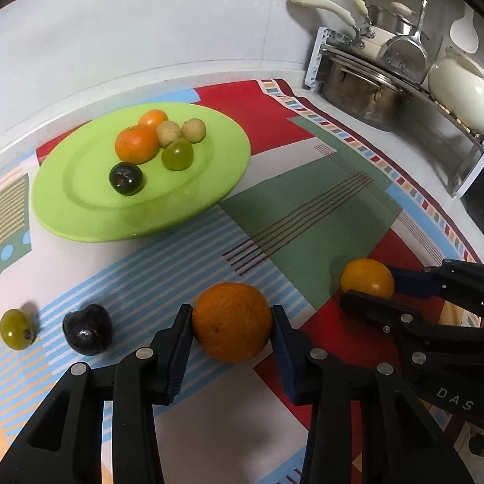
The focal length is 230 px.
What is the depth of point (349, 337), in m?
0.129
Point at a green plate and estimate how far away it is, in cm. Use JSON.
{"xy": [75, 202], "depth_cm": 15.6}
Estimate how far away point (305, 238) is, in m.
0.168
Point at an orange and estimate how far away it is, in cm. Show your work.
Pixel: (232, 313)
Endpoints: (192, 322), (271, 322)
Size in pixels = 271 - 192 = 79 px
Actual size ≈ 3.5 cm
Depth = focal length × actual size / size in pixels = 230 × 3.5 / 79 = 10.2 cm
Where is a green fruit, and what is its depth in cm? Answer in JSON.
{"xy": [177, 157], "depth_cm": 17.3}
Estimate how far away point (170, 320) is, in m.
0.127
